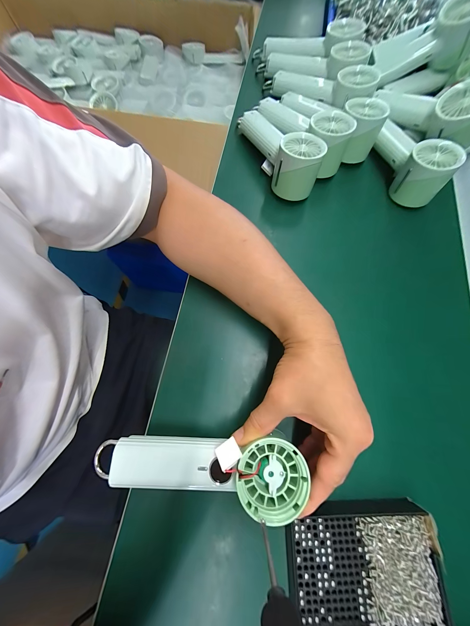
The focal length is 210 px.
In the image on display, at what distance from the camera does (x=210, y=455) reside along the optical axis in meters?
0.194

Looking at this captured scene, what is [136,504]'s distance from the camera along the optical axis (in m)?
0.265

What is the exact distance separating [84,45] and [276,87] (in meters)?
0.590

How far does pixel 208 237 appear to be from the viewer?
0.708 feet

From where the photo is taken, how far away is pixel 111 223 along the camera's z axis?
214 mm

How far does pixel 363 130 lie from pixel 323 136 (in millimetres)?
64

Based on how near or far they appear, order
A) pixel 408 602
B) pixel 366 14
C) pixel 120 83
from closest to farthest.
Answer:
pixel 408 602, pixel 366 14, pixel 120 83

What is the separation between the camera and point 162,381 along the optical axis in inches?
9.95

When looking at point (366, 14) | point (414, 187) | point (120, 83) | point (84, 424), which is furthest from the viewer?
point (120, 83)

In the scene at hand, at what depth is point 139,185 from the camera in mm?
212

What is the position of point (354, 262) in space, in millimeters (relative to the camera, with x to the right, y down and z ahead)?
(195, -83, 342)

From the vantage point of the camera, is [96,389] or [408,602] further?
[96,389]

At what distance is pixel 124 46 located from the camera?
0.574 metres

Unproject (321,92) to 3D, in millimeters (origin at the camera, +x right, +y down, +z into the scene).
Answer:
(147, -376, 356)

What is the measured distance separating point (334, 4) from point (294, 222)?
494 millimetres

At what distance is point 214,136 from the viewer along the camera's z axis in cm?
41.8

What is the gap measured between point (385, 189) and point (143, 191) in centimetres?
37.7

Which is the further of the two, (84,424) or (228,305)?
(84,424)

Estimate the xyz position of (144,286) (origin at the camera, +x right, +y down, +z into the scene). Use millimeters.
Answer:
(-467, -135, 1076)

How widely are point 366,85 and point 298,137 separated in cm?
15.2

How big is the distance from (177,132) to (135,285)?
31.13 inches

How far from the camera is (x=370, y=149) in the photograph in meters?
0.342
